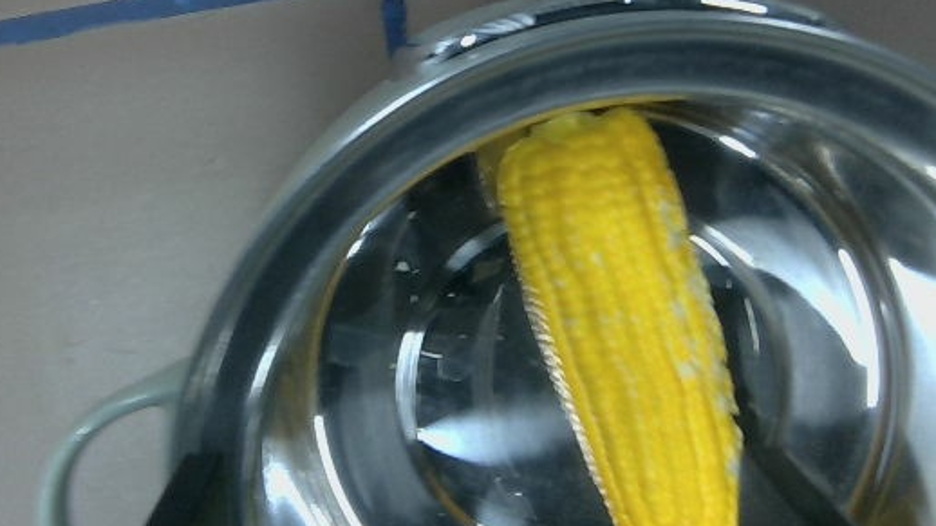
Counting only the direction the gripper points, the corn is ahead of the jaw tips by 7.8 centimetres.
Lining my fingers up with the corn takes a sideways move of 4.9 centimetres to the right.
